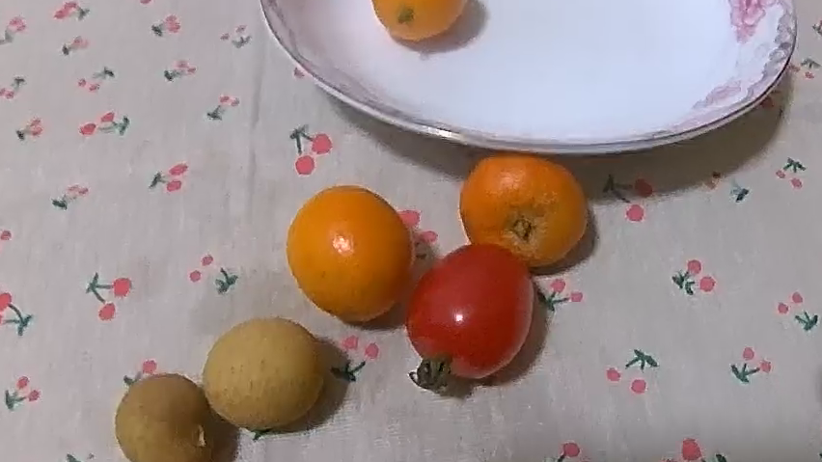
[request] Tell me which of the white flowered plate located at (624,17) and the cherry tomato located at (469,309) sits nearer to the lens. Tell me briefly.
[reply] The cherry tomato.
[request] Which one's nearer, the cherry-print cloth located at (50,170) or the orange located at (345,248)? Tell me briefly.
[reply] I'd say the orange.
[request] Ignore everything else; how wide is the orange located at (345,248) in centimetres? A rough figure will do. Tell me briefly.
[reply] The orange located at (345,248): about 3 centimetres.
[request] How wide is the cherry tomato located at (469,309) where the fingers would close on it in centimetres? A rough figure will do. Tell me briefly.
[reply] Maybe 3 centimetres.
